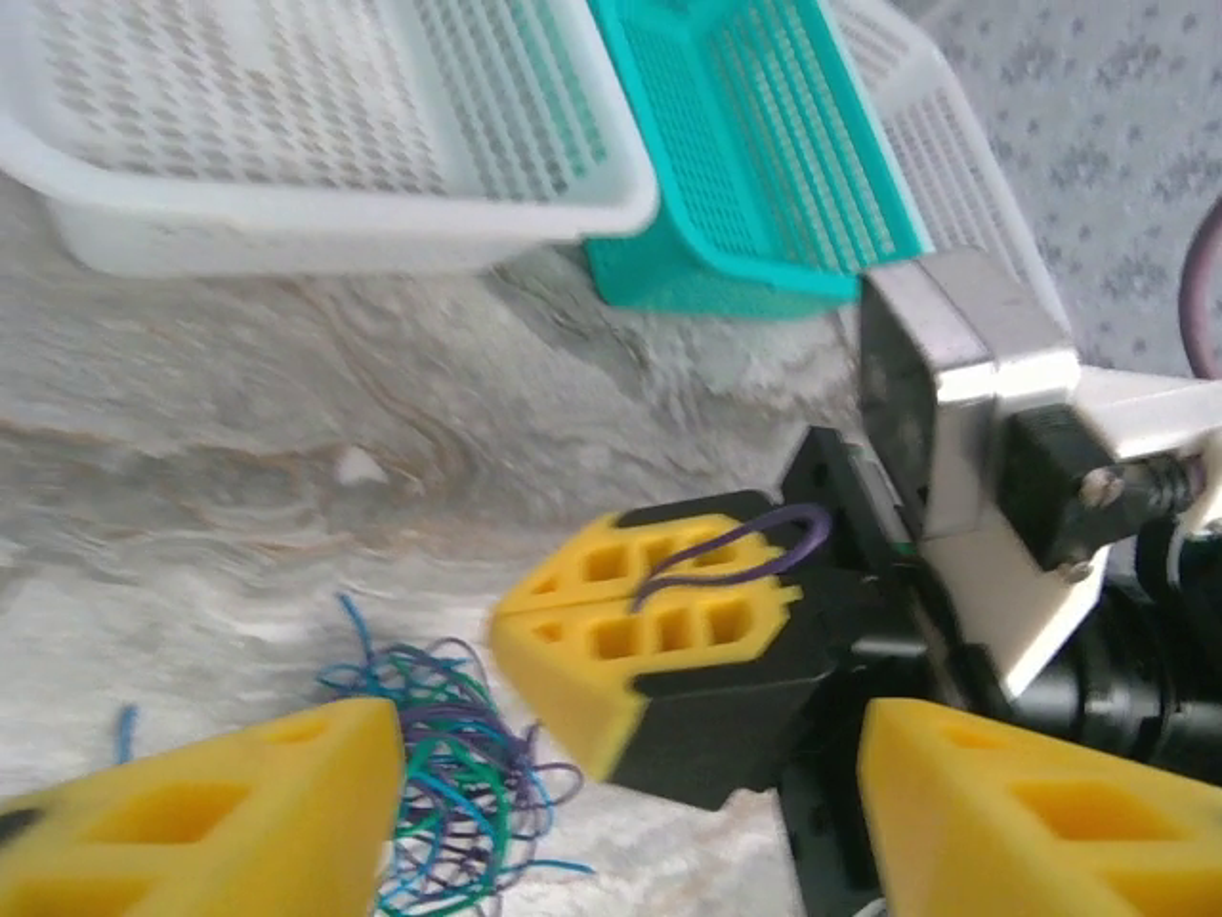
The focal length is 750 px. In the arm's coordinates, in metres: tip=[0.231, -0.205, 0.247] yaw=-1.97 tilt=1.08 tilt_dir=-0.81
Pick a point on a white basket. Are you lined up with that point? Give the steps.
White basket: pixel (197, 138)
Spot straight below the gripper: (227, 818)
Error right in the image ≈ -0.082 m
Error up in the image ≈ 0.272 m
Image right, in the arm's axes = (cos(yaw), sin(yaw)) = (cos(-1.97), sin(-1.97)) = (-0.389, -0.921)
Image up, in the arm's axes = (-sin(yaw), cos(yaw)) = (0.921, -0.389)
Move = error right × image right + error up × image up = -0.082 × (-0.389, -0.921) + 0.272 × (0.921, -0.389) = (0.282, -0.030) m
Goal = tip + move = (0.231, -0.205) + (0.282, -0.030) = (0.513, -0.235) m
Length of the move = √(0.282² + (-0.030)²) = 0.284 m
Lined up (within 0.02 m)? 0.284 ≥ 0.02, so no
